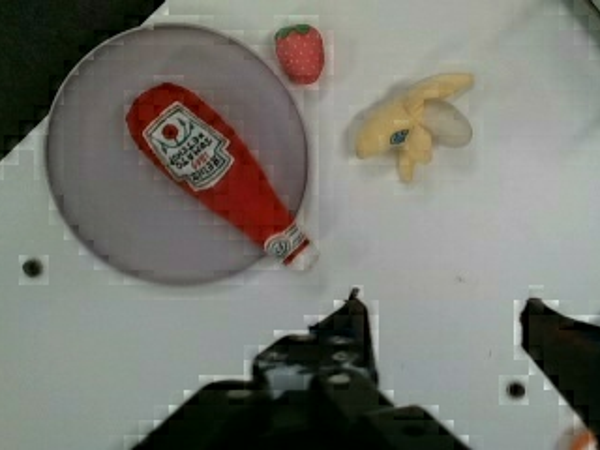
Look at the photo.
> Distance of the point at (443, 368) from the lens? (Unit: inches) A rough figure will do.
22
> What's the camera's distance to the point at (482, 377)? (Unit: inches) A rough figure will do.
22
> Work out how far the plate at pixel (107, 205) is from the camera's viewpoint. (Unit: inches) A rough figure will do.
22
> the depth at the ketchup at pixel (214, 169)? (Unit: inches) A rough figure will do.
19
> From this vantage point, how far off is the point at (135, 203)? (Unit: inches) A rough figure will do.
22
